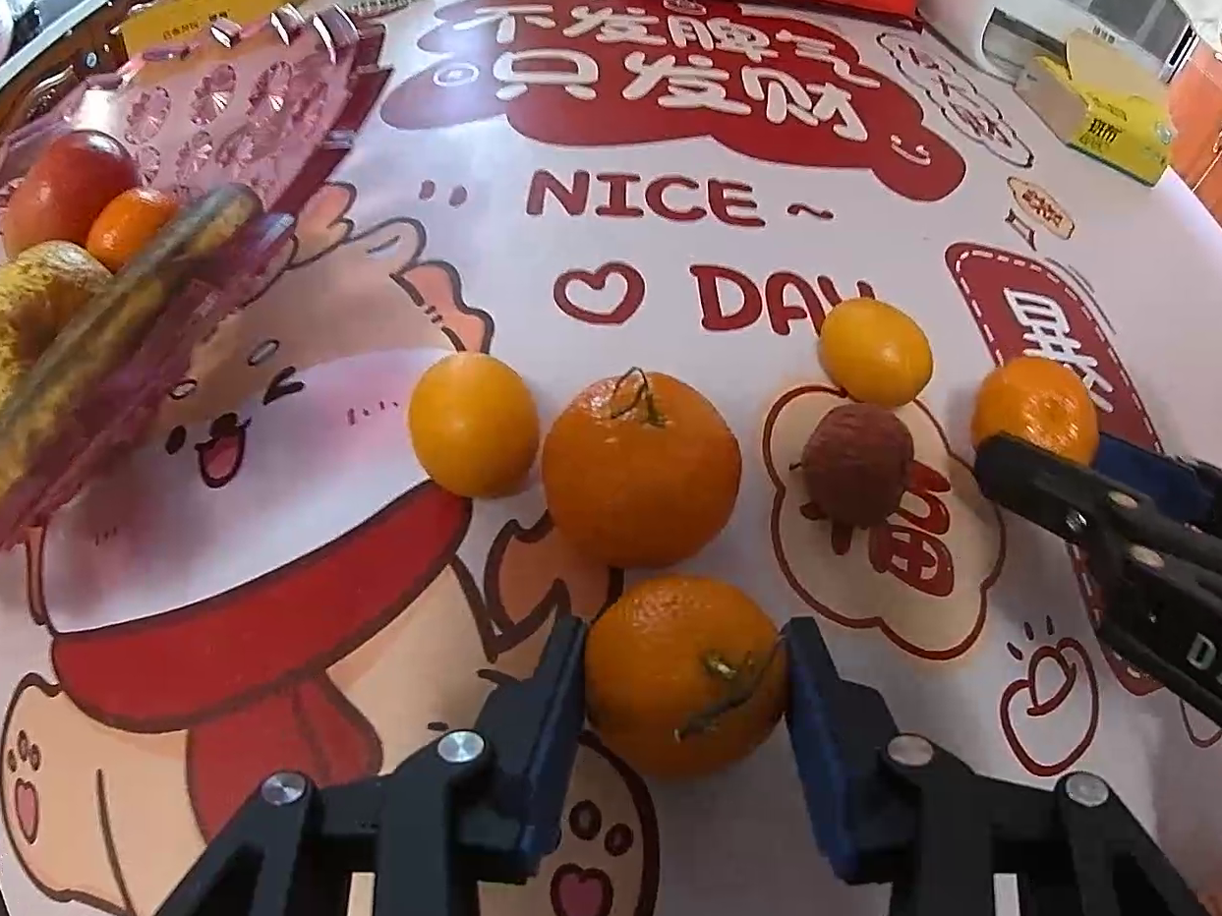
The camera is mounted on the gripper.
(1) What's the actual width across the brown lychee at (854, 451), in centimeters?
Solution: 2.8 cm
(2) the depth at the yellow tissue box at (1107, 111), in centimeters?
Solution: 33.3 cm
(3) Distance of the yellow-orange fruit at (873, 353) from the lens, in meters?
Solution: 0.167 m
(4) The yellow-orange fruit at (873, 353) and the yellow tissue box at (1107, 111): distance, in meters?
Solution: 0.438 m
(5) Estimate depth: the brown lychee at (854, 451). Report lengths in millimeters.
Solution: 145 mm
